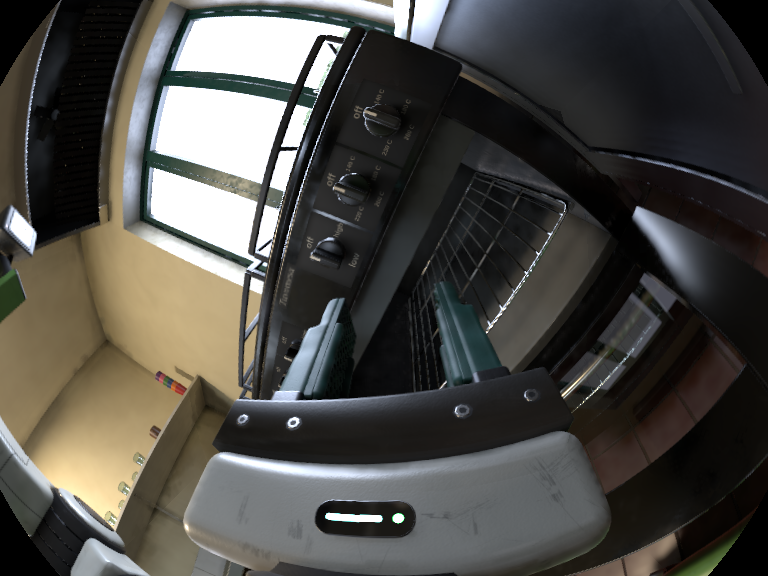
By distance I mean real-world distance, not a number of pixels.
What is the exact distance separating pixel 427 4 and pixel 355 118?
1.202 ft

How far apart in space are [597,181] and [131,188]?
1722 mm

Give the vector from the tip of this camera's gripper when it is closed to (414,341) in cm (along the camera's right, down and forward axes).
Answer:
(7.2, 12.2, 49.9)

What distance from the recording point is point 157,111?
0.71 metres

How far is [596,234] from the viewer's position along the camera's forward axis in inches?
10.94

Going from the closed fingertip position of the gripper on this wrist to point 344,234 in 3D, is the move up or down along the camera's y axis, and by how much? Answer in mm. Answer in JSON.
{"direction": "up", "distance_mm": 64}

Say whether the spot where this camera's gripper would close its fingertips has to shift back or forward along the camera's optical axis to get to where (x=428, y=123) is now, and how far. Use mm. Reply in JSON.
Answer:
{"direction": "forward", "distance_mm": 34}

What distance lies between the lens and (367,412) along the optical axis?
6.0 cm

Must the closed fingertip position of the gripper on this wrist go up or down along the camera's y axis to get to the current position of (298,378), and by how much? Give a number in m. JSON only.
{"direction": "down", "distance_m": 0.020}

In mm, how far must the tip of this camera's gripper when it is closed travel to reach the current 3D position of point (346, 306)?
28

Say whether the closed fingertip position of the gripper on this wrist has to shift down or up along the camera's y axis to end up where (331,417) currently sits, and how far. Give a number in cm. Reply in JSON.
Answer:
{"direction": "down", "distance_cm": 2.0}

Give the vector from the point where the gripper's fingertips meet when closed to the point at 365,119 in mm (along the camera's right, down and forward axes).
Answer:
(-20, -149, 27)

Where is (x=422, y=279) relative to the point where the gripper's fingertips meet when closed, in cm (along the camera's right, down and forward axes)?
(10.8, -3.9, 61.4)

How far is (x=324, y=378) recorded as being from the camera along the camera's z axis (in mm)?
92

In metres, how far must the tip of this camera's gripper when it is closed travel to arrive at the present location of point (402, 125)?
0.15

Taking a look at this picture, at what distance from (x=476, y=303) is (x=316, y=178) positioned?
0.46 m

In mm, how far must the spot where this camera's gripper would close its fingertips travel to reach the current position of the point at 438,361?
531

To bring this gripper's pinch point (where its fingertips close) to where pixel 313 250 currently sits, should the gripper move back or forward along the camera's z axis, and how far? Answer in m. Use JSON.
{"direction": "forward", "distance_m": 0.096}

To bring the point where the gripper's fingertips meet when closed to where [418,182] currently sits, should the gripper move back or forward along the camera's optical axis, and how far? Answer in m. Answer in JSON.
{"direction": "forward", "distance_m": 0.093}

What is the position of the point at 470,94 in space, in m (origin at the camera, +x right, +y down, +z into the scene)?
(0.084, -0.189, 0.196)
